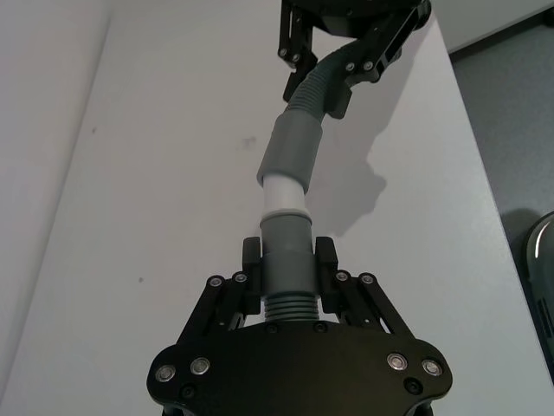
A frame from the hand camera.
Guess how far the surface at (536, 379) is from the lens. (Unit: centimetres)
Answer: 21.9 centimetres from the camera.
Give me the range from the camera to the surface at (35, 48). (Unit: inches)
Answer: Close to 20.6 inches.
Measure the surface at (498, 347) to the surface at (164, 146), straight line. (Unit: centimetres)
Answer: About 42.3 centimetres apart.
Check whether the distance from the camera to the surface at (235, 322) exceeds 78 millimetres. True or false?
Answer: true
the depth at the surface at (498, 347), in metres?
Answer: Looks like 0.233 metres.
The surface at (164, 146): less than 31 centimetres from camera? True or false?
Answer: false
